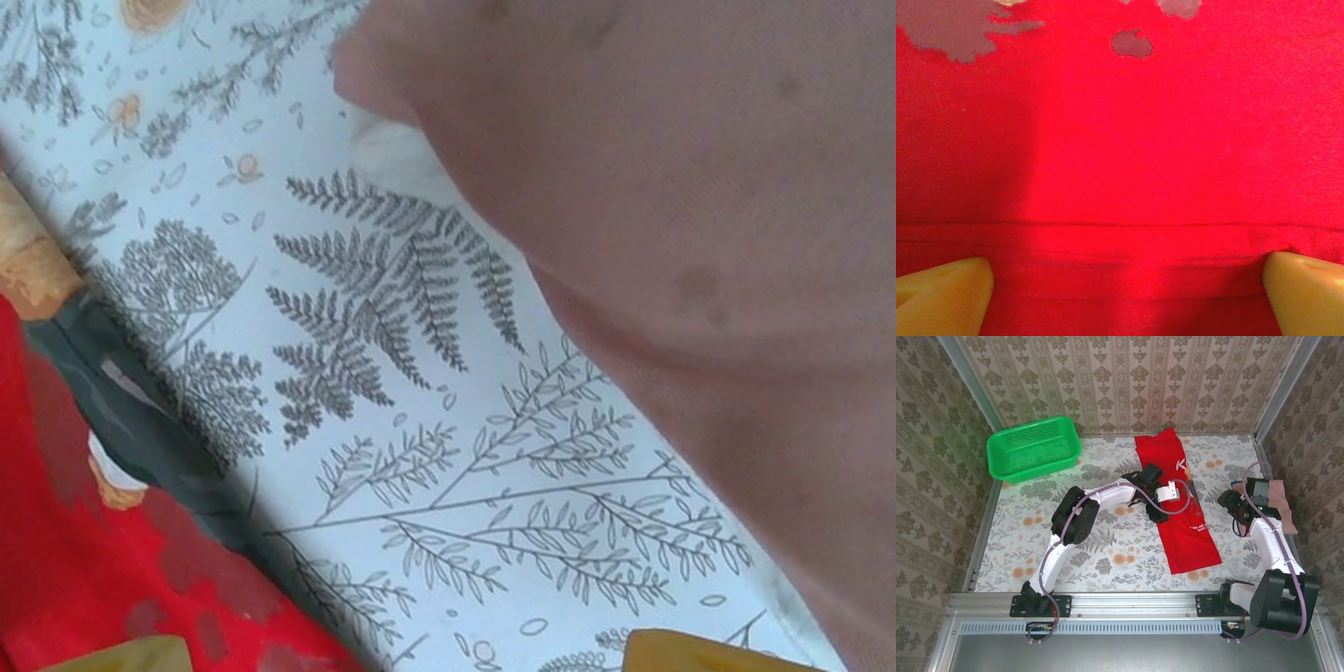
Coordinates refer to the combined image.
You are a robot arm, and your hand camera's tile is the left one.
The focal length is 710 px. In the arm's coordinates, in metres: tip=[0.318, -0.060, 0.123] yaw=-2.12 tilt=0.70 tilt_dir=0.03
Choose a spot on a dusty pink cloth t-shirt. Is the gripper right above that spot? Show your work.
Dusty pink cloth t-shirt: pixel (718, 184)
Going straight down, the gripper lands at: (571, 575)
Offset right in the picture ~ 0.043 m
Offset up in the picture ~ 0.072 m
Picture right, in the arm's axes = (cos(yaw), sin(yaw)) = (cos(-2.12), sin(-2.12)) = (-0.522, -0.853)
Picture up, in the arm's axes = (-sin(yaw), cos(yaw)) = (0.853, -0.522)
Move = offset right * picture right + offset up * picture up = 0.043 * (-0.522, -0.853) + 0.072 * (0.853, -0.522) = (0.039, -0.074) m
Goal = tip + move = (0.318, -0.060) + (0.039, -0.074) = (0.357, -0.134) m
Length of the move = sqrt(0.039**2 + (-0.074)**2) = 0.084 m
Lined up (within 0.02 m)? 0.084 >= 0.02, so no
